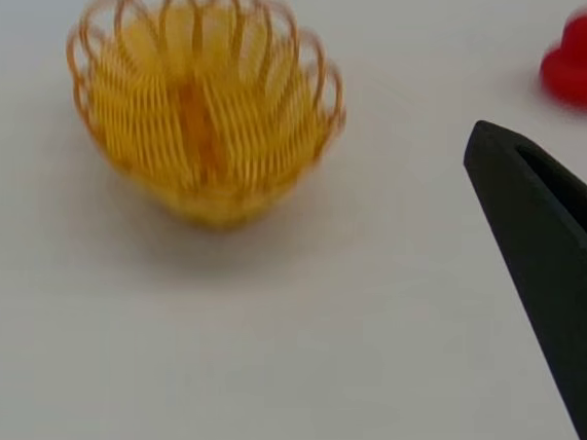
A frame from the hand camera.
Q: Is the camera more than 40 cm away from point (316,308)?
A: No.
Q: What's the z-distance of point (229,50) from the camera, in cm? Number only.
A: 38.2
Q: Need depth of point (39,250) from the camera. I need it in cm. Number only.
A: 30.9
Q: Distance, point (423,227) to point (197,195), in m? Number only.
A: 0.112
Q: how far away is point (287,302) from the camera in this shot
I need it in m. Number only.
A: 0.296
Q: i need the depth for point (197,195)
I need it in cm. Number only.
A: 28.0
